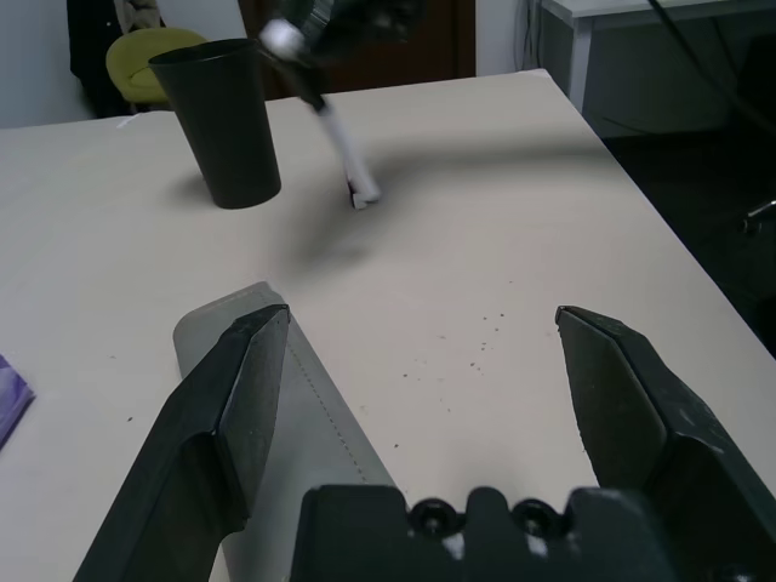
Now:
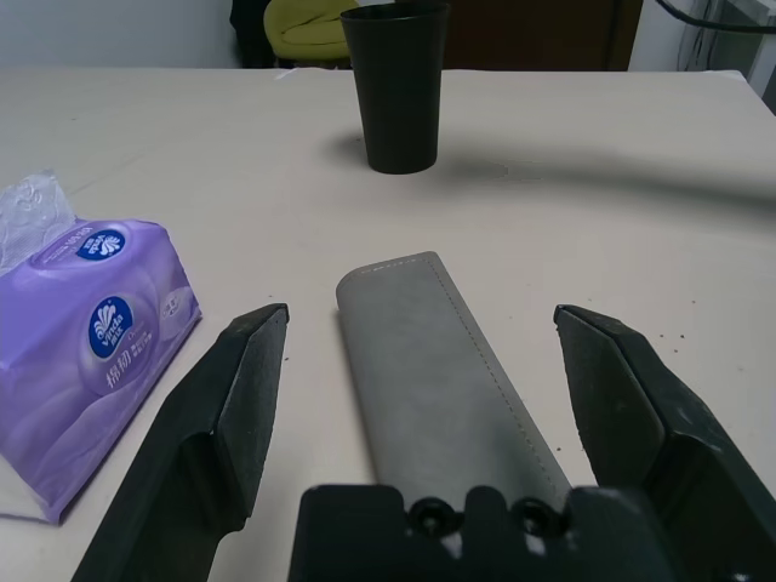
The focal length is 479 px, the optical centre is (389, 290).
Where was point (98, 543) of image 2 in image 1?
on the gripper
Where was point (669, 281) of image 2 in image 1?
[492, 267]
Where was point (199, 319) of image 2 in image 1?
[31, 399]
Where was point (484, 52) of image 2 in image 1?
[343, 73]
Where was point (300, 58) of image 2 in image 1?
[154, 101]
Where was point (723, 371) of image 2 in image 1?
[537, 340]
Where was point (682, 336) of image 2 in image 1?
[503, 315]
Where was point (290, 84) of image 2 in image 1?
[133, 131]
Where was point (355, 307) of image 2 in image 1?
[188, 352]
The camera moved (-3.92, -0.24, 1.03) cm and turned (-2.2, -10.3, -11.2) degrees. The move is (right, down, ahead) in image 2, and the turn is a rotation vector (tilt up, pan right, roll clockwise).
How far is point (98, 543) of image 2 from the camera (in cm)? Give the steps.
Match in image 1: it moves with the camera, so can't triangulate
Estimated depth ≈ 6.1 cm
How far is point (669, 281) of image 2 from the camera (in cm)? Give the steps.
Match in image 1: (492, 267)
Lens distortion: small
Corrected for the turn = (492, 267) rotated by (2.2, 10.3, 11.2) degrees = (591, 277)
Disparity in x = 591 - 669 = -78 px
Pixels from centre = 591 - 389 = 202 px
Depth = (focal length · move right - pixels from centre · move ahead) / disparity = (479 · (-3.92) - 202 · 1.03) / (-78) = (-1877.68 - 208.06) / (-78) = -2085.74 / (-78) = 26.7 cm
